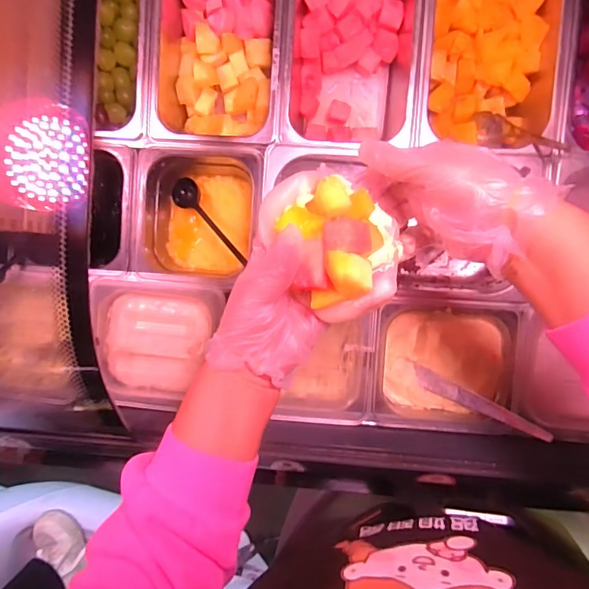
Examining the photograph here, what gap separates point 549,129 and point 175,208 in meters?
0.48

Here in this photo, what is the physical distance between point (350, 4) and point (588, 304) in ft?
1.53

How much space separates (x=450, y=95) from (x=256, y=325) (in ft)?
1.45

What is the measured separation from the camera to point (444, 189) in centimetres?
29.7

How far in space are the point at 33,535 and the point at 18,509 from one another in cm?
7.1

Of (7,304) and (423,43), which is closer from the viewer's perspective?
(423,43)

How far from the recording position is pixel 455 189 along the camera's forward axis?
29.2 cm

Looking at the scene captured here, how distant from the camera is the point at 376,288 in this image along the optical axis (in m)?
0.31

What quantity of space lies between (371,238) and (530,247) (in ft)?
0.34

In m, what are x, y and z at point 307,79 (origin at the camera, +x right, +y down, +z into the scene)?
(0.017, -0.284, 0.577)

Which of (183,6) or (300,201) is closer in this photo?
(300,201)

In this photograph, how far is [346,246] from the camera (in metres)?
0.30

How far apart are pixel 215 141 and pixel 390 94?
0.810 ft

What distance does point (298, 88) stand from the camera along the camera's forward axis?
0.58 meters

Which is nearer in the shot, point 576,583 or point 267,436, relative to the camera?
point 576,583

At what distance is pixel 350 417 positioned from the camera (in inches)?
21.23

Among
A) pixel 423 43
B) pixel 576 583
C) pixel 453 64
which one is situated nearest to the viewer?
pixel 576 583

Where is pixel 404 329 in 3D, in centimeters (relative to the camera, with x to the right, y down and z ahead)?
(14.0, 4.5, 55.5)

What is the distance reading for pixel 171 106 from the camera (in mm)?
582

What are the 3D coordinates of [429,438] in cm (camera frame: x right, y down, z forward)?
(16.8, 17.9, 54.4)

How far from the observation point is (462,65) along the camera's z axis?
0.56 meters

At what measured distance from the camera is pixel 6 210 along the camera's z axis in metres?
0.46

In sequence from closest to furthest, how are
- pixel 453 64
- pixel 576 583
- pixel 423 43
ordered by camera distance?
pixel 576 583 → pixel 423 43 → pixel 453 64
